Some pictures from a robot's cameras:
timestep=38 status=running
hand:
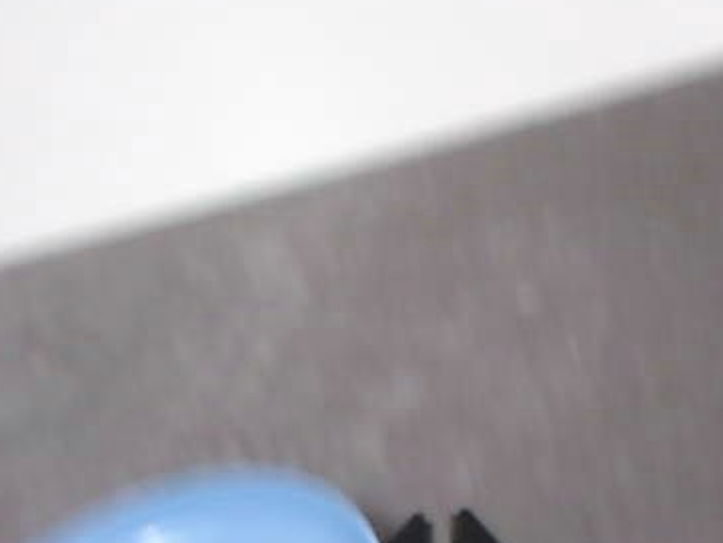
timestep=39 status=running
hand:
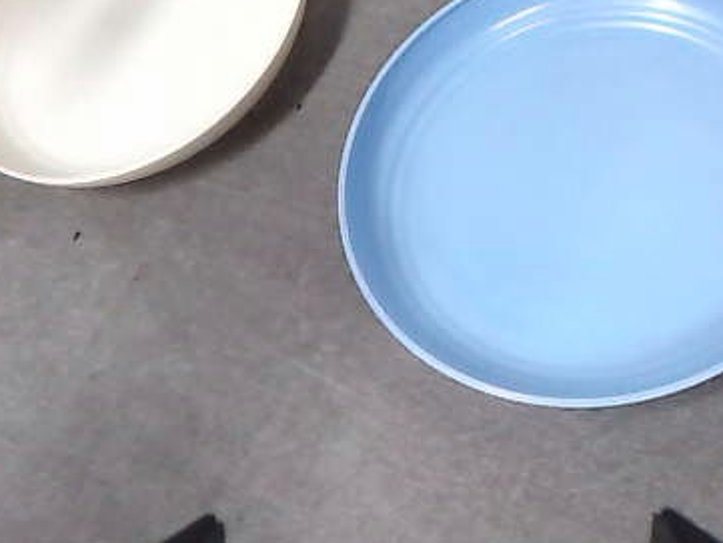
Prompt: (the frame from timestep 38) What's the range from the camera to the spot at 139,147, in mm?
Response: 784 millimetres

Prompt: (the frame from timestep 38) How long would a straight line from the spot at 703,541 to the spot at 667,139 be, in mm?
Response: 364 millimetres

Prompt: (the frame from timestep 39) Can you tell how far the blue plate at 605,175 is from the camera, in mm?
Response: 365 millimetres

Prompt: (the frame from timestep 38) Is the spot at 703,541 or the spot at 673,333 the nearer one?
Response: The spot at 703,541

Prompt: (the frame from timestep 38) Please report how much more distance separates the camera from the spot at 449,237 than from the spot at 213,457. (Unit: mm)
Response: 131 millimetres

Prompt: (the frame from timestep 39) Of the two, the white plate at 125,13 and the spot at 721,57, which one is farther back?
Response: The white plate at 125,13

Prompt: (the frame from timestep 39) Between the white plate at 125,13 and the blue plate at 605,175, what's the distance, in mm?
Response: 271 millimetres

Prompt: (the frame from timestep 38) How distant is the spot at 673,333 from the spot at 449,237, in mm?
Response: 201 millimetres

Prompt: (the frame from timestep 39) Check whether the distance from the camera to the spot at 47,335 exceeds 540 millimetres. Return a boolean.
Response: False

